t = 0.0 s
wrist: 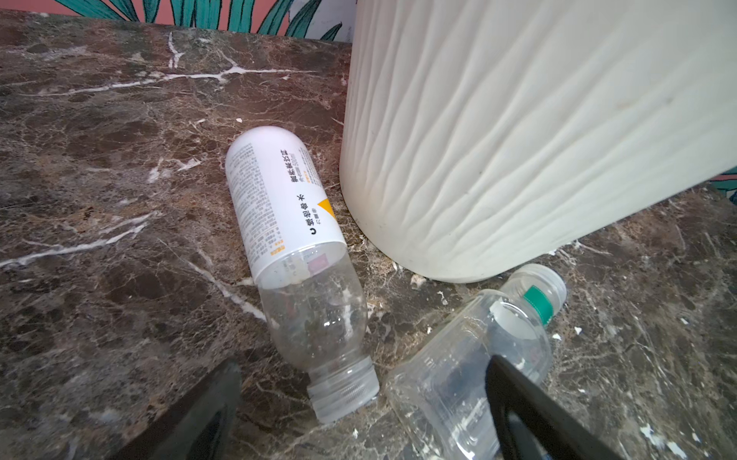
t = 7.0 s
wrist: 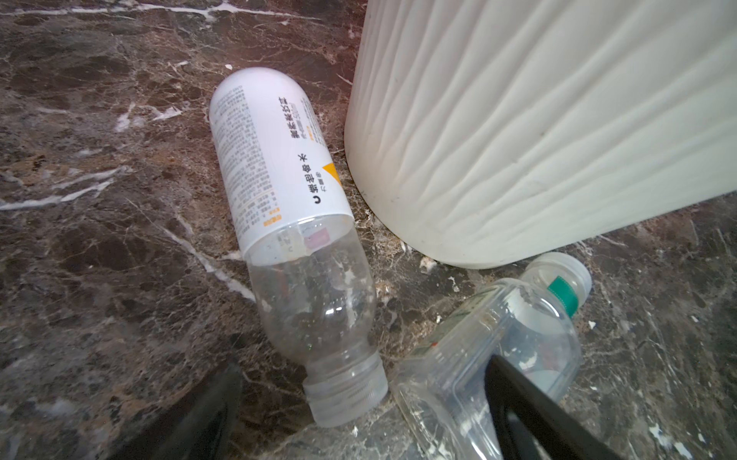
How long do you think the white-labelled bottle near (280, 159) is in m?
0.182 m

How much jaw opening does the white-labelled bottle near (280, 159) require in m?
0.059 m

